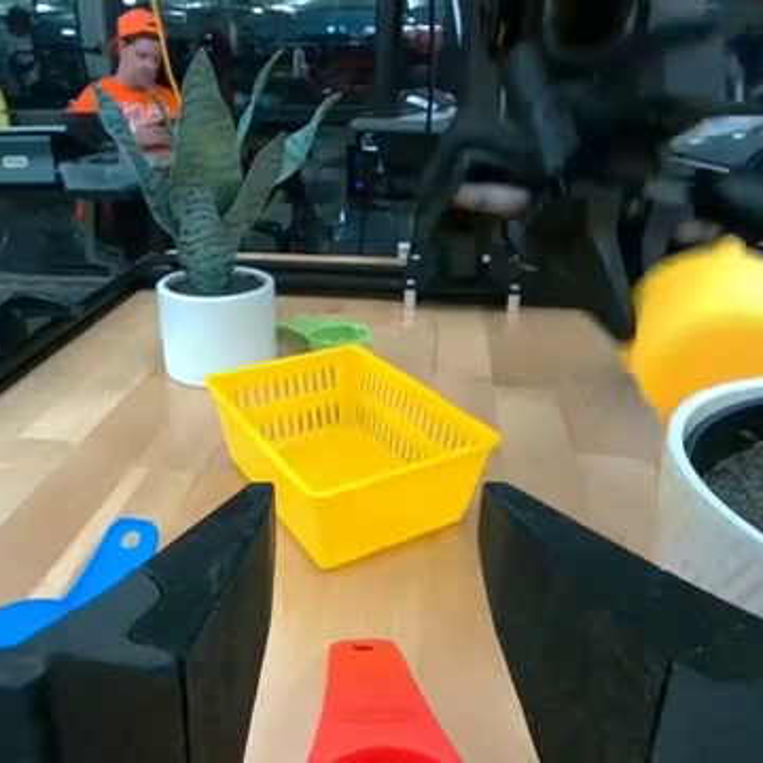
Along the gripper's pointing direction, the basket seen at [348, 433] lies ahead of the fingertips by 0.337 m.
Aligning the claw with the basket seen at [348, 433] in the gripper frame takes 0.014 m to the right and 0.134 m down.
